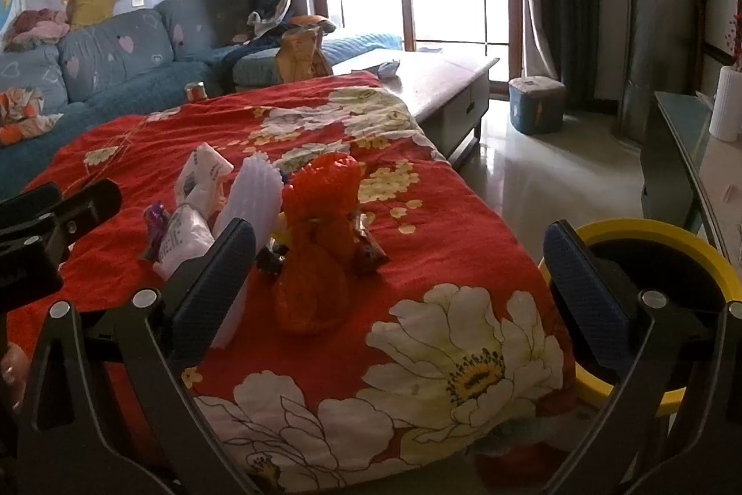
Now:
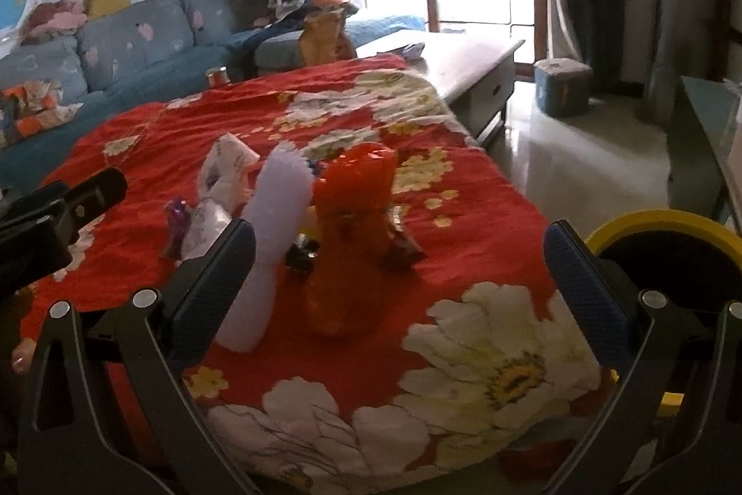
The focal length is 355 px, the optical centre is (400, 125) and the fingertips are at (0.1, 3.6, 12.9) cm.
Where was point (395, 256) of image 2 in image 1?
[361, 260]
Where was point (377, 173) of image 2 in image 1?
[343, 181]
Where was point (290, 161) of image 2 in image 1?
[262, 169]
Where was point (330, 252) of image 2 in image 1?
[299, 255]
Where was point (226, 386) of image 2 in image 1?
[199, 379]
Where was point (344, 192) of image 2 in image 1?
[311, 199]
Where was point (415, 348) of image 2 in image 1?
[378, 344]
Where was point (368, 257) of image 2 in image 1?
[335, 261]
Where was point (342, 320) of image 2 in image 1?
[309, 319]
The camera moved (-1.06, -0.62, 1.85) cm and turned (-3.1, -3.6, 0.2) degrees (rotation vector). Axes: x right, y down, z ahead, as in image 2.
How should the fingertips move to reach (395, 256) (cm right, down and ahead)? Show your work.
In image 1: (361, 260)
Lens distortion: too large to triangulate
Depth by eye ≈ 26.1 cm
Right of the camera ≈ -0.4 cm
Down from the camera ≈ 10.2 cm
Offset = (right, down, depth) - fingertips = (-0.4, 10.2, 26.1) - (0.1, 3.6, 12.9) = (-0.5, 6.6, 13.2) cm
Would closing now pinch that exact spot? no
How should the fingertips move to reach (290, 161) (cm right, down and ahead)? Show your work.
In image 1: (262, 169)
Lens distortion: too large to triangulate
Depth by eye ≈ 24.7 cm
Right of the camera ≈ -8.0 cm
Down from the camera ≈ 2.6 cm
Offset = (right, down, depth) - fingertips = (-8.0, 2.6, 24.7) - (0.1, 3.6, 12.9) = (-8.1, -1.0, 11.8) cm
Would closing now pinch that exact spot? no
